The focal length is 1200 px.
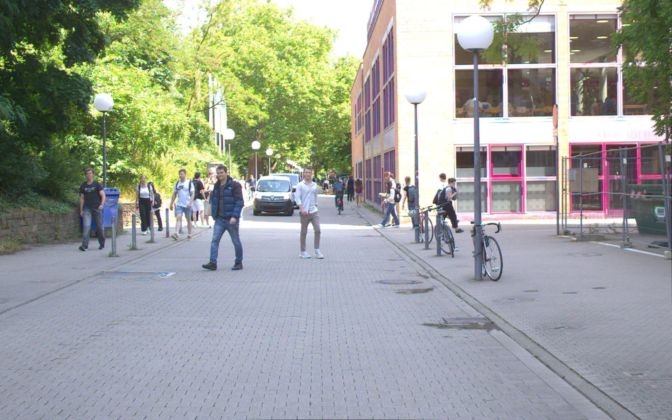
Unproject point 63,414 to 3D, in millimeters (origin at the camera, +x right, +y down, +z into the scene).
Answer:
(-1788, 1370, 7921)

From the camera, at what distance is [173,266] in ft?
72.5

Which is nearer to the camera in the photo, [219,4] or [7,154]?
[7,154]

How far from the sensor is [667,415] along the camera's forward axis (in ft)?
25.4

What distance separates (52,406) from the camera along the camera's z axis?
819 centimetres

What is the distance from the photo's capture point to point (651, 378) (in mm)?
9063

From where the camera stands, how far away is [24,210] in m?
28.8

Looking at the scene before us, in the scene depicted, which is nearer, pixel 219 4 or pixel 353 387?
pixel 353 387

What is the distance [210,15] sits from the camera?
79745 mm

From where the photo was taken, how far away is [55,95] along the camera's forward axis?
29.5 metres

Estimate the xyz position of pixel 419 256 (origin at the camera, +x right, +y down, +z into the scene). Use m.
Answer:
(1.76, 1.04, 24.67)

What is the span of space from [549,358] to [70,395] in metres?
4.13

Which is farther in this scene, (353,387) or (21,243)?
(21,243)

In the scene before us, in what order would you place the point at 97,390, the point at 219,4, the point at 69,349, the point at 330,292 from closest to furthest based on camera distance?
1. the point at 97,390
2. the point at 69,349
3. the point at 330,292
4. the point at 219,4

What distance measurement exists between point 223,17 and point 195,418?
72191 mm

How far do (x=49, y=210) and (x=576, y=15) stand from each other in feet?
70.2

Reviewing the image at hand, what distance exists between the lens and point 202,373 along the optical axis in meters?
9.58

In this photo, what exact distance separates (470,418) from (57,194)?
2547 centimetres

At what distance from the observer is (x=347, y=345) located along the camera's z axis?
36.8 ft

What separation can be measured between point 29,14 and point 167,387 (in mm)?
19995

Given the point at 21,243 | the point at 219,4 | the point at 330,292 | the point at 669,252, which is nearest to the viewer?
the point at 330,292

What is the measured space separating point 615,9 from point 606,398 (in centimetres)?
3622

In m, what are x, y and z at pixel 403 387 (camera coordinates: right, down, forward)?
(0.53, 1.36, 9.04)
